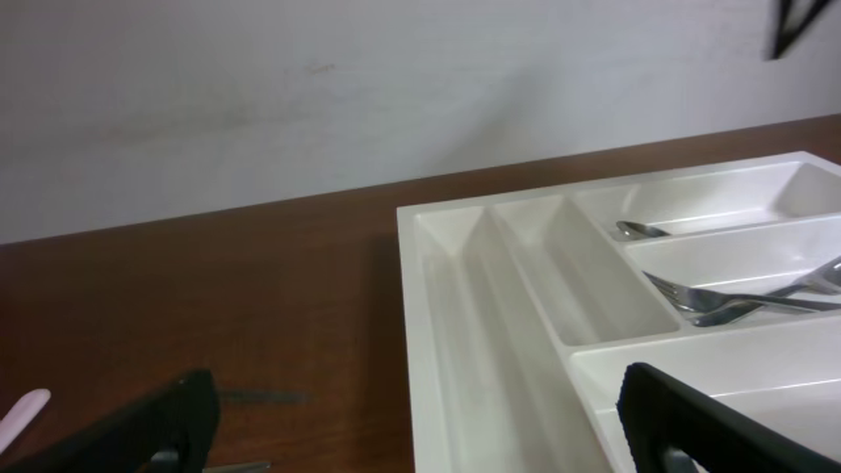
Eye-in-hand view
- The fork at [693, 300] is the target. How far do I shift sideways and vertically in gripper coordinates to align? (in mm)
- It's 218mm right and 123mm down in the gripper's frame.
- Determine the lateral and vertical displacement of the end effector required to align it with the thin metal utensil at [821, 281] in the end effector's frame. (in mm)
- Shift 324mm right and 110mm down.
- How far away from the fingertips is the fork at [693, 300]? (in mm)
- The fork at [693, 300] is 329mm away.
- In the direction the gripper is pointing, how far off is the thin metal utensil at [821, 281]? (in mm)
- 221mm in the pointing direction.
